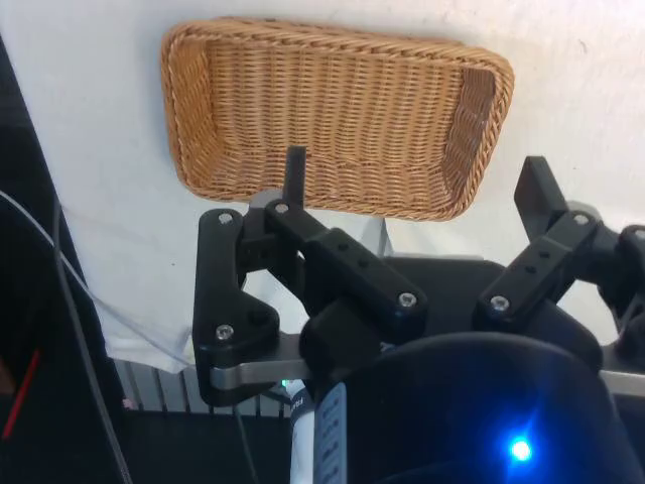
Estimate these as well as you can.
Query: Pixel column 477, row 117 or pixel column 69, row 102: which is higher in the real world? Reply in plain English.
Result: Of pixel column 477, row 117 and pixel column 69, row 102, pixel column 477, row 117 is higher.
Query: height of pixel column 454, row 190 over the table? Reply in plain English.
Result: Measured up from the table, pixel column 454, row 190 is at 4.7 cm.
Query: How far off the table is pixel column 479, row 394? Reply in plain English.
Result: Relative to the table, the height of pixel column 479, row 394 is 46.8 cm.
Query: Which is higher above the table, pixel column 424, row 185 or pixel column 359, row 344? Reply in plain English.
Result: The one that's higher is pixel column 359, row 344.
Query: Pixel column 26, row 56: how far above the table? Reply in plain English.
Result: Measured up from the table, pixel column 26, row 56 is at 0.0 cm.
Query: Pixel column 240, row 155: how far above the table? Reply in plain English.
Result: Pixel column 240, row 155 is 1.8 cm above the table.
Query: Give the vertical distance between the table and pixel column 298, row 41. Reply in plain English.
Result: Relative to the table, the height of pixel column 298, row 41 is 6.7 cm.
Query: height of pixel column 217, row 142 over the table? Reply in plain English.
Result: Measured up from the table, pixel column 217, row 142 is at 1.6 cm.
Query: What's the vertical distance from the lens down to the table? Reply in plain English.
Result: The lens's height over the table is 52.6 cm.
